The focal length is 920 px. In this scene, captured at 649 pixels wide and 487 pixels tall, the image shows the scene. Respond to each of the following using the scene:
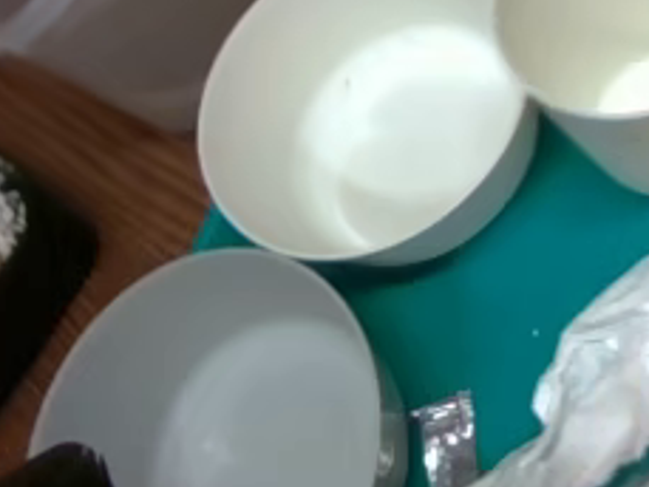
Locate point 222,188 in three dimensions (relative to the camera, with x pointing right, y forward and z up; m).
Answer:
(-0.031, 0.318, 0.019)

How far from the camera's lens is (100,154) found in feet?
1.369

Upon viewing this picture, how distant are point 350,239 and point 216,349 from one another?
0.059 meters

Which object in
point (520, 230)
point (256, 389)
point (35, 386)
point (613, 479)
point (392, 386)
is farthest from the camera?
point (35, 386)

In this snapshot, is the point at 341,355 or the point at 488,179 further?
the point at 341,355

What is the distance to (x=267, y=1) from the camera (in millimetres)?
332

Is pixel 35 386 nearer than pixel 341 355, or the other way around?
pixel 341 355

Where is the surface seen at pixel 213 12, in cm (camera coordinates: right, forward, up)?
(-4.0, 35.8, 8.7)

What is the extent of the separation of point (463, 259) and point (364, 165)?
5.6 cm

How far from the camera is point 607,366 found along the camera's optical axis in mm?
246

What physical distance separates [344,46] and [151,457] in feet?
0.524

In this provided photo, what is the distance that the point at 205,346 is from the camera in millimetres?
338

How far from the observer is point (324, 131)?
0.356m

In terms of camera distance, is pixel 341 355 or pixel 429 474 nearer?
pixel 429 474

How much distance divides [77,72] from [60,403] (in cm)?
11.2

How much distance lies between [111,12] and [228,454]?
15.3 centimetres

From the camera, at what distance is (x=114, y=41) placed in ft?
1.098

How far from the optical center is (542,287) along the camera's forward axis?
0.979ft

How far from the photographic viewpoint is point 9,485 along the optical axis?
9.0 cm

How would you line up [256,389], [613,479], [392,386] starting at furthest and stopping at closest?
1. [256,389]
2. [392,386]
3. [613,479]

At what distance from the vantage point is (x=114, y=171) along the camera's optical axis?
1.347ft

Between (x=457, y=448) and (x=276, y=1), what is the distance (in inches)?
6.56

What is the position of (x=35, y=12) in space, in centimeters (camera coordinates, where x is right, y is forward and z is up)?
(-8.7, 30.9, 7.3)
